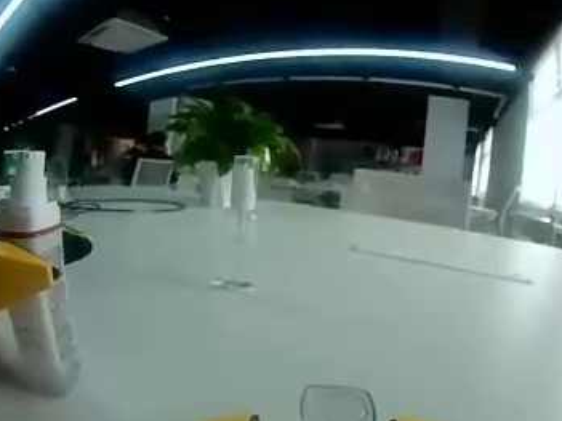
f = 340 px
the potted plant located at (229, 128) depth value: 34.9 inches
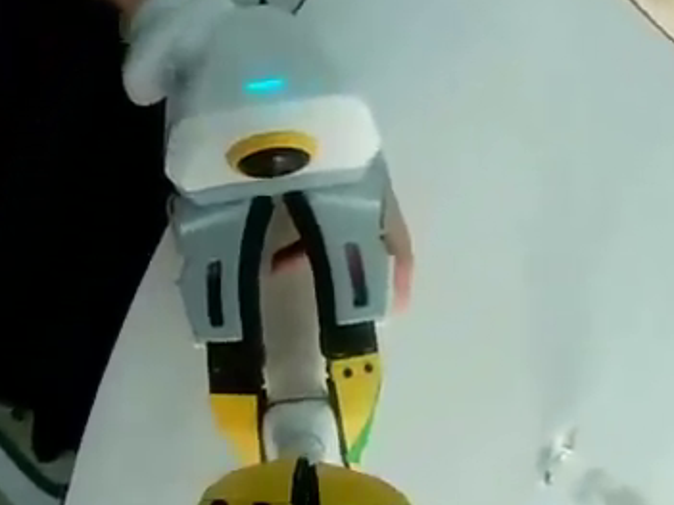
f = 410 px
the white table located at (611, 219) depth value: 10.9 inches
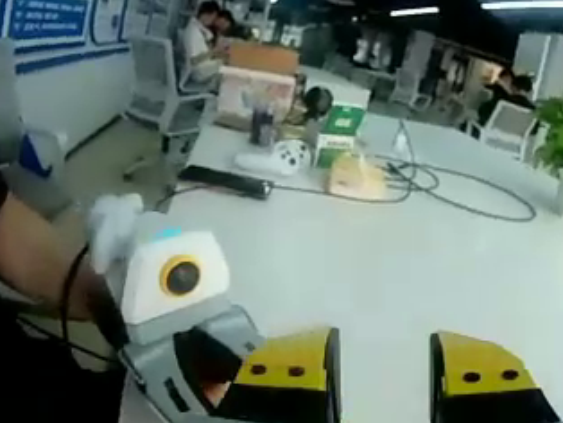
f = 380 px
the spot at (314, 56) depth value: 201.4 inches
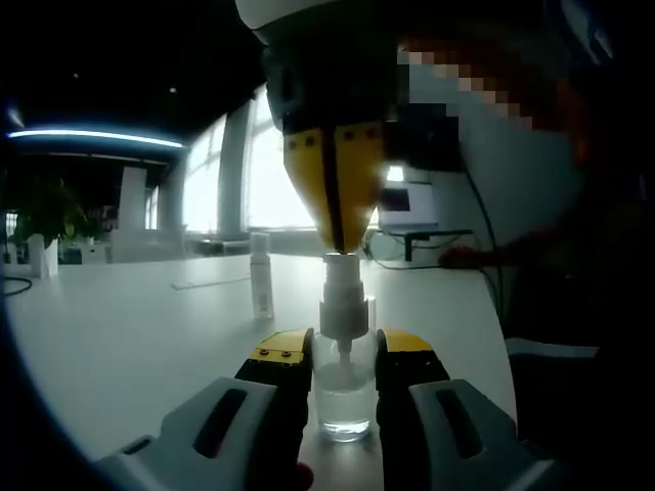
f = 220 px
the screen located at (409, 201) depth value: 40.7 inches
